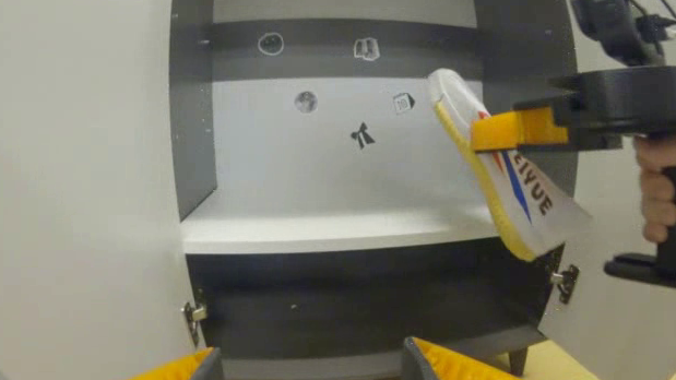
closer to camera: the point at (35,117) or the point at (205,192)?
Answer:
The point at (35,117)
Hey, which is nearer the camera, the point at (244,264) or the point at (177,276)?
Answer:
The point at (177,276)
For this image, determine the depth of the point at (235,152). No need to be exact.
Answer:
Around 558 mm
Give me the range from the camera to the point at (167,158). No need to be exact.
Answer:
Around 296 mm
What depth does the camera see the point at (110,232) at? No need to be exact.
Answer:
Around 193 mm
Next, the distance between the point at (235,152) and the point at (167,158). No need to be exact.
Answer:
Around 265 mm
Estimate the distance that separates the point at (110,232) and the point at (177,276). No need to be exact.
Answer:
Around 128 mm
